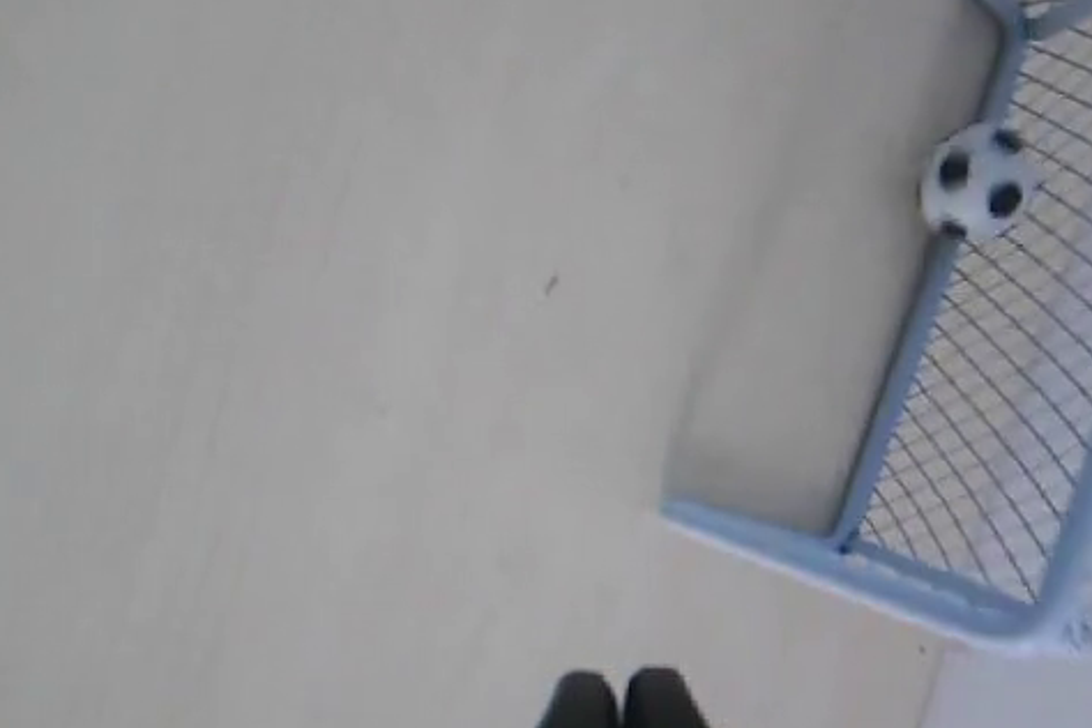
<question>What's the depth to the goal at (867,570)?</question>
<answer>29.1 cm.</answer>
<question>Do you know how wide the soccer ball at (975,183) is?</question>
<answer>3.5 cm.</answer>
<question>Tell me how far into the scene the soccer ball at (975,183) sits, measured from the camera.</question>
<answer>38.1 cm.</answer>
